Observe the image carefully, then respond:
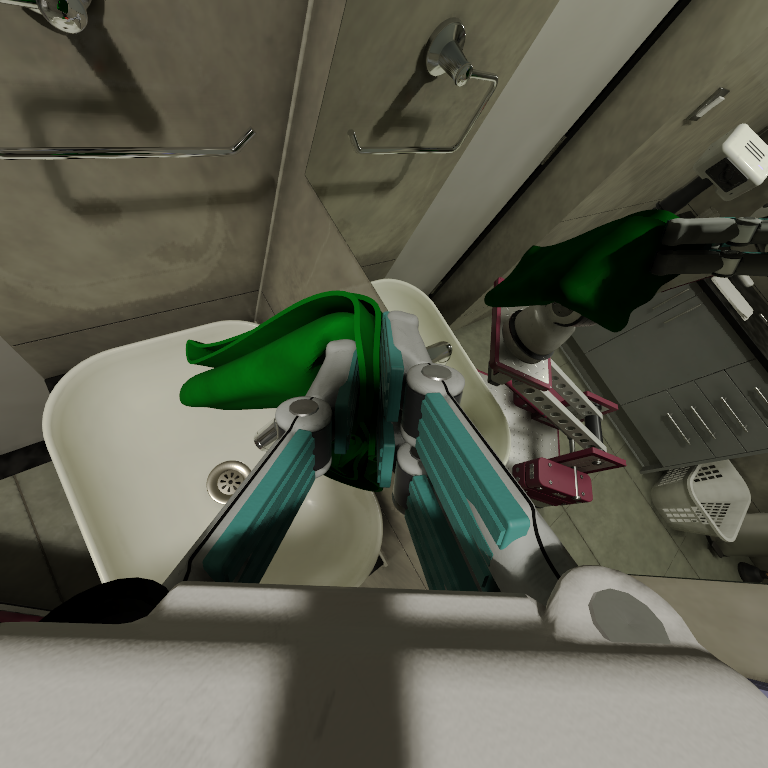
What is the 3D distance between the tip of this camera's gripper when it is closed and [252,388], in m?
0.082

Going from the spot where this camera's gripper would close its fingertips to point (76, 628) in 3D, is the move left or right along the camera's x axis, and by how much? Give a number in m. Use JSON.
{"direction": "left", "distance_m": 0.024}

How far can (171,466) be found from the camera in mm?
576

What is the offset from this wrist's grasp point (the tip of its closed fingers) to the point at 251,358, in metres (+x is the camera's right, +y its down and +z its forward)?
(-0.062, -0.012, 0.049)

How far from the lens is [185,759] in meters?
0.025

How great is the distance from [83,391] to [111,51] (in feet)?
1.367

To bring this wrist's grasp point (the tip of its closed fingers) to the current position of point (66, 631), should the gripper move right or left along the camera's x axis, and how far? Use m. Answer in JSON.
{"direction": "left", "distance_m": 0.024}

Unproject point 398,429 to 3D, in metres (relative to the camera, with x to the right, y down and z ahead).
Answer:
(0.005, 0.014, 0.113)

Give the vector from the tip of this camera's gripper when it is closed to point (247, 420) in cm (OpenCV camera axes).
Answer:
(-24.6, 6.8, 52.0)

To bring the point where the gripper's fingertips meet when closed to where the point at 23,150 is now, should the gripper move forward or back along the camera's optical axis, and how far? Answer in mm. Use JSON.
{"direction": "forward", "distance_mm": 143}

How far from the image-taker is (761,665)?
22.9cm

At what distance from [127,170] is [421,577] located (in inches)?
26.42

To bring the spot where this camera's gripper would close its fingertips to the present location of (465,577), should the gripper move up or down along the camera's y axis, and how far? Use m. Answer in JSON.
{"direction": "down", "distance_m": 0.040}

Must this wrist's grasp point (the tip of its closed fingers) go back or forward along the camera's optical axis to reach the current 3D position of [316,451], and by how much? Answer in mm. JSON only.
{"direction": "back", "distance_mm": 36}

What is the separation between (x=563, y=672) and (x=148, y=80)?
46.2 cm

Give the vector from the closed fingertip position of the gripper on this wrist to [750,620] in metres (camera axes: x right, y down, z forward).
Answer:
(0.238, 0.151, 0.094)

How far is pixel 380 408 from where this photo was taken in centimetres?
12.6

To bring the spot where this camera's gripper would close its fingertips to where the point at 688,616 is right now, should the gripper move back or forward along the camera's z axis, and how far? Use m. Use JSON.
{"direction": "forward", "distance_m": 0.125}

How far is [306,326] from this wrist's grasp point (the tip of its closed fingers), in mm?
47

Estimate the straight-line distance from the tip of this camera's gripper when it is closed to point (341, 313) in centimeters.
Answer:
3.5
